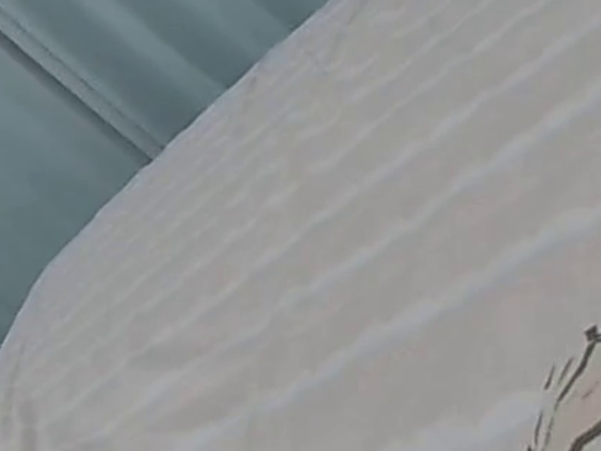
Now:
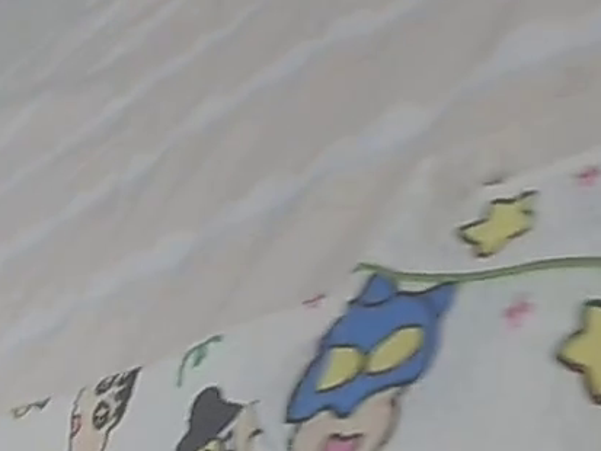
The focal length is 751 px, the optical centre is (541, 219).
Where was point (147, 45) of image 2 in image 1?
out of view
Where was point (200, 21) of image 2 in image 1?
out of view
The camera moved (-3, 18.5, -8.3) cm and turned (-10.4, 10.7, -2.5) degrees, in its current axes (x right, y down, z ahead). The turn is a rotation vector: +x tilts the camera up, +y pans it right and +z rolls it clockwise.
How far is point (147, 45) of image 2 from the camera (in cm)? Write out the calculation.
Match in image 1: out of view, so can't triangulate
Depth ≈ 44.9 cm
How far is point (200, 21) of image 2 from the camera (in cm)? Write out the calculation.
Match in image 1: out of view, so can't triangulate
Depth ≈ 42.0 cm
